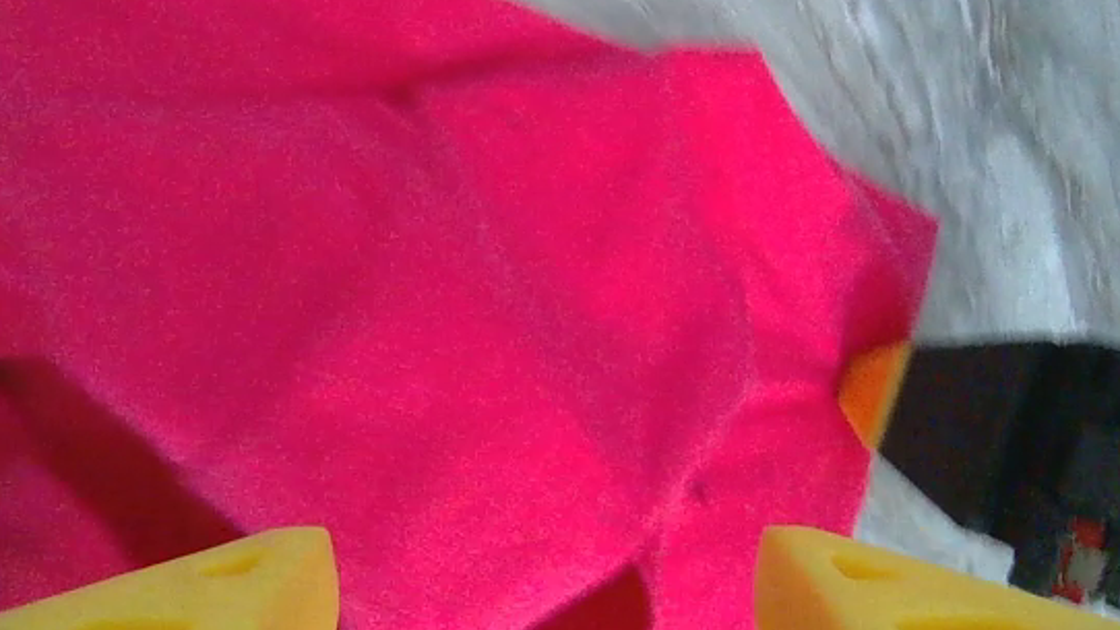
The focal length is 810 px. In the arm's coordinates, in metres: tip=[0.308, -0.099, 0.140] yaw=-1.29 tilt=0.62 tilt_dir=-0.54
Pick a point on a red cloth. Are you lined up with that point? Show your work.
Red cloth: at (102, 79)
Going straight down, the gripper lands at: (320, 396)
Error right in the picture: about -0.046 m
Error up in the picture: about 0.074 m
Picture right, in the arm's axes = (cos(yaw), sin(yaw)) = (cos(-1.29), sin(-1.29)) = (0.277, -0.961)
Picture up, in the arm's axes = (-sin(yaw), cos(yaw)) = (0.961, 0.277)
Move = error right * picture right + error up * picture up = -0.046 * (0.277, -0.961) + 0.074 * (0.961, 0.277) = (0.058, 0.065) m
Target = tip + move = (0.308, -0.099) + (0.058, 0.065) = (0.366, -0.034) m
Distance to move = sqrt(0.058^2 + 0.065^2) = 0.087 m
Lined up (within 0.02 m)? 0.087 >= 0.02, so no
